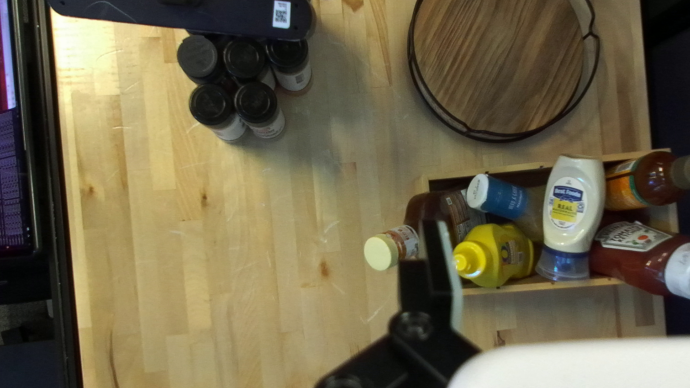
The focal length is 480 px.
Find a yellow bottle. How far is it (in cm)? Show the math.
Position in the image: (493, 256)
Edges: (486, 224), (501, 285)
Size in the image = √((501 − 486)² + (285 − 224)²) = 63 px
Real size ≈ 7.0 cm
Depth = focal length × real size ÷ size in the image = 480 × 7.0 ÷ 63 = 53.3 cm
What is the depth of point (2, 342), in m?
1.396
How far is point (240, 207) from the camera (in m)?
0.608
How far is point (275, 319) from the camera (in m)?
0.612
